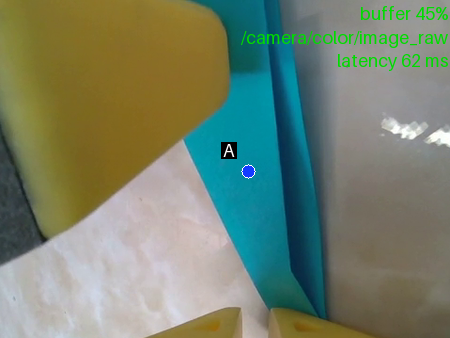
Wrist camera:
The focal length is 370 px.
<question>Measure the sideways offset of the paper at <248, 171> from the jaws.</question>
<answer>3 millimetres to the left</answer>
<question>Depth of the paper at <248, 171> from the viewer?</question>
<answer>~81 millimetres</answer>
